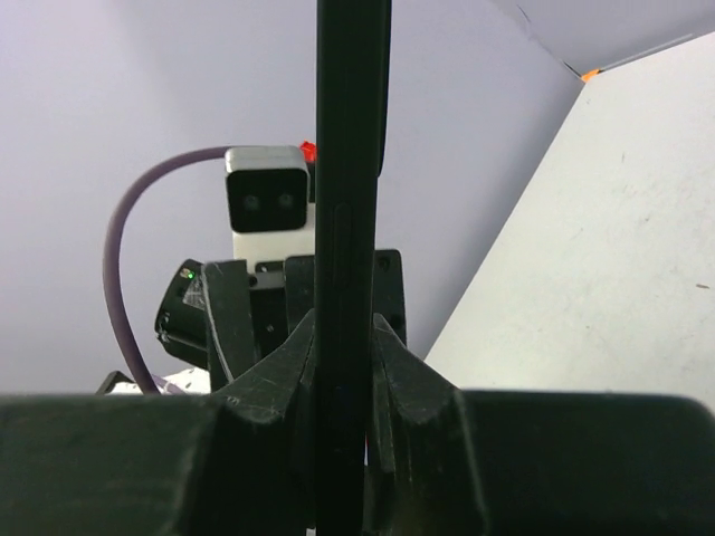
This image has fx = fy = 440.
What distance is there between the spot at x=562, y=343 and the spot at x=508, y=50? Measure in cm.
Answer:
56.7 cm.
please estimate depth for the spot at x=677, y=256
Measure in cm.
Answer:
45.1 cm.
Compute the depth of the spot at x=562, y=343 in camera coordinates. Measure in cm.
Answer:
52.6 cm.
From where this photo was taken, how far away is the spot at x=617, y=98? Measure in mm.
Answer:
690 mm.
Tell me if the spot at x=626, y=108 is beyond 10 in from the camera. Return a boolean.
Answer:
True
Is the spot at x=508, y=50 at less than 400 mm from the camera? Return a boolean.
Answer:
False
